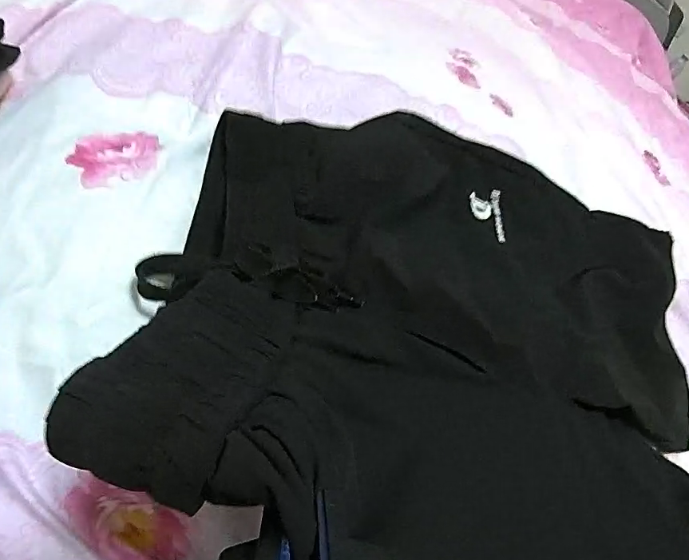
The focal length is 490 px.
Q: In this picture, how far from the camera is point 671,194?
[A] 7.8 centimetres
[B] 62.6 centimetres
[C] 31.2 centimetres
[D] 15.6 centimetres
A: B
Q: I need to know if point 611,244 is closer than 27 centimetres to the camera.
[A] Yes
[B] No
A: B
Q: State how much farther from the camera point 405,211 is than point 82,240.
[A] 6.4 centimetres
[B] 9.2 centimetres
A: B
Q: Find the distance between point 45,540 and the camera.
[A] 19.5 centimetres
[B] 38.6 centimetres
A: A
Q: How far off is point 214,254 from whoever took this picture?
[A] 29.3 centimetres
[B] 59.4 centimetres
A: A
